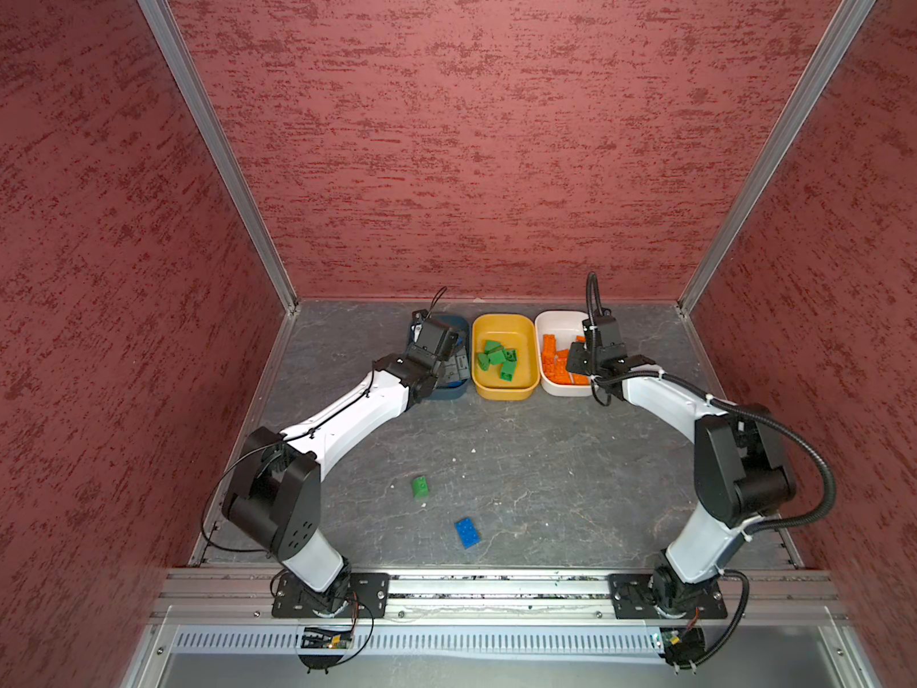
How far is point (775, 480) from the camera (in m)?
0.49
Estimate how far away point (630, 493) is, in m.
0.89
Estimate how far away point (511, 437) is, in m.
0.96
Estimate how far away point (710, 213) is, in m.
1.04
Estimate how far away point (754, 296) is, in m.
0.98
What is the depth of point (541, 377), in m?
1.00
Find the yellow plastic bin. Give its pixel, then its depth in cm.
(516, 332), 113.7 cm
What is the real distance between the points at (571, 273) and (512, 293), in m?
0.18
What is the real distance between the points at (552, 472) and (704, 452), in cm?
44.9
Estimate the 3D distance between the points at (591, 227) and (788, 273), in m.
0.43
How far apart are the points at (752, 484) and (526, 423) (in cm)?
53.9
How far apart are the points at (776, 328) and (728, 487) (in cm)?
59.6
